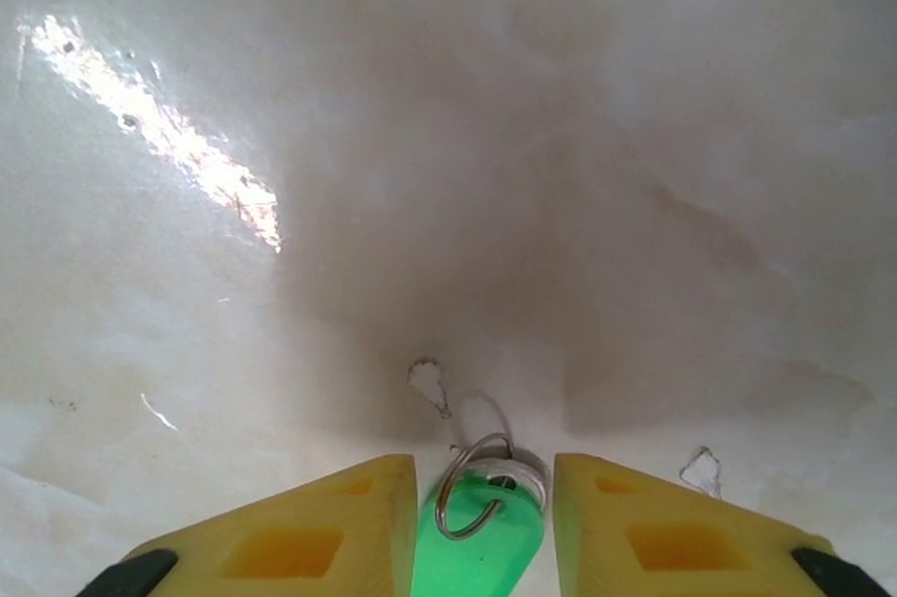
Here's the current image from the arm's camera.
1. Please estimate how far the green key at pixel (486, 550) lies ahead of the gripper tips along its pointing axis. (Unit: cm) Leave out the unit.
0.5
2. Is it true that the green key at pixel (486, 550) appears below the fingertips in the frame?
yes
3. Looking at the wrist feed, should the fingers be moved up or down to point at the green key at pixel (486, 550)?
down
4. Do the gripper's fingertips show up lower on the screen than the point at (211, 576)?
no
